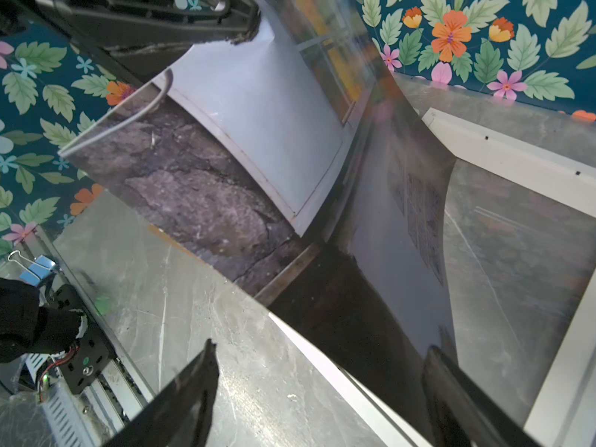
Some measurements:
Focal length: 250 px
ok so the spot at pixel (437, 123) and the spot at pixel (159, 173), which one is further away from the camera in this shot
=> spot at pixel (437, 123)
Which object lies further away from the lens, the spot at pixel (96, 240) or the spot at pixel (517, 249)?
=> spot at pixel (96, 240)
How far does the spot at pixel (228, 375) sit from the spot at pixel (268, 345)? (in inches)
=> 2.7
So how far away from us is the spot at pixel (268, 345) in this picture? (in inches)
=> 14.7
